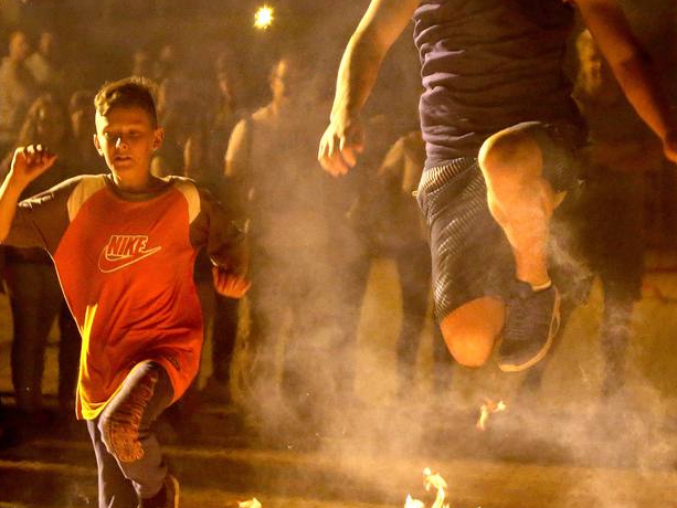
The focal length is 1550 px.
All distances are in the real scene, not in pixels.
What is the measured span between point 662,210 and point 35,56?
6276 millimetres

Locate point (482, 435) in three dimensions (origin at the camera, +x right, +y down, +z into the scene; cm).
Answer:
(82, 104, 885)

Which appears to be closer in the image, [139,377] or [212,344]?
[139,377]

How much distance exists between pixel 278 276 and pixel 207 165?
0.75 metres

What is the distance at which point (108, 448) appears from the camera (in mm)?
5067

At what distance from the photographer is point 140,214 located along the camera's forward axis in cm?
504

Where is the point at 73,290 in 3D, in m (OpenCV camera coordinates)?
(-0.85, 0.12, 5.08)

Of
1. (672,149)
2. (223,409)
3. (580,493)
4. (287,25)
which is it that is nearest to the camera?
(672,149)

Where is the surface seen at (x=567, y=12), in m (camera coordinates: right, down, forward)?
(0.73, -0.77, 4.92)

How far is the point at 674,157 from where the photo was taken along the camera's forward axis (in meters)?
4.64

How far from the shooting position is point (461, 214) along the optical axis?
16.6ft

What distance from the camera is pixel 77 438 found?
28.5 feet

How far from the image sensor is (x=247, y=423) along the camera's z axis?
8.93 meters

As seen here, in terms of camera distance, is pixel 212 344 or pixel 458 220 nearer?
pixel 458 220

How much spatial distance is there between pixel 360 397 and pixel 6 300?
4.96 m

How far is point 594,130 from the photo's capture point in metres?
8.28

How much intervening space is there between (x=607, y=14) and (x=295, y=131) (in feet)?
12.3

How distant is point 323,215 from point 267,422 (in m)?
1.23

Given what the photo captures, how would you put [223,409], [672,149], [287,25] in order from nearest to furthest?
1. [672,149]
2. [223,409]
3. [287,25]

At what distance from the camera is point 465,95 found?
491cm

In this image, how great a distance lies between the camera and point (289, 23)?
16.0 m

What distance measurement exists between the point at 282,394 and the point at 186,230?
4.12 m

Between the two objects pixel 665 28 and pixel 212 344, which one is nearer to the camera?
pixel 212 344
